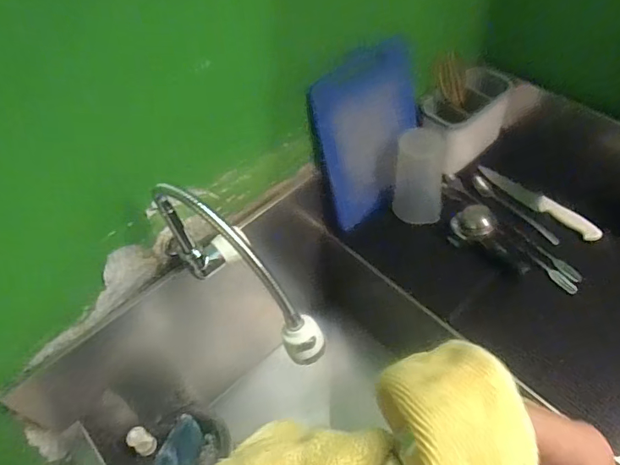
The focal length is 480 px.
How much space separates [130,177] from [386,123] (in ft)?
1.470

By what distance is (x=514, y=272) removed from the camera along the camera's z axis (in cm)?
79.9

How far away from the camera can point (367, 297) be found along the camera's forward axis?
1.002 m

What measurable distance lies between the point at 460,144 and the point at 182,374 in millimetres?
806

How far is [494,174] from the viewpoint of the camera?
0.940 metres

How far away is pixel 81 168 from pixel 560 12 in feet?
2.784

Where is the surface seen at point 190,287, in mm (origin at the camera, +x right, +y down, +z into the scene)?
(-284, 131, 1171)

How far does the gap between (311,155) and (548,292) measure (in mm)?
468

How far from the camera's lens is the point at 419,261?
0.854 metres

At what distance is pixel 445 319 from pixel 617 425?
33.2cm

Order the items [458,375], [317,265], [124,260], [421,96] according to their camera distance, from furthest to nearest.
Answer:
[317,265] > [421,96] > [124,260] > [458,375]

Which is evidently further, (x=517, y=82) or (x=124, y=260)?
(x=517, y=82)

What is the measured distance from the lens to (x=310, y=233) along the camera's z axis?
3.278ft

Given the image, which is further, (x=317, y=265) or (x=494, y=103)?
(x=317, y=265)

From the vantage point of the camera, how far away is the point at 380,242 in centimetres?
88.2

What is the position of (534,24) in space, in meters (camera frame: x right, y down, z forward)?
(0.437, -0.404, 0.895)

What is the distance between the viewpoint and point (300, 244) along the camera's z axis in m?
1.030

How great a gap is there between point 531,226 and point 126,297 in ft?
2.301

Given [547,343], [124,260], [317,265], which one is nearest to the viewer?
[124,260]

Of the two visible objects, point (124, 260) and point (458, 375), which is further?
point (124, 260)

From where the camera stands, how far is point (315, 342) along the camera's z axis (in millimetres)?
578

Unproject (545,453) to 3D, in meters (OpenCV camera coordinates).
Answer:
(0.108, 0.101, 0.211)

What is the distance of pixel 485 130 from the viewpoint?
3.142 feet
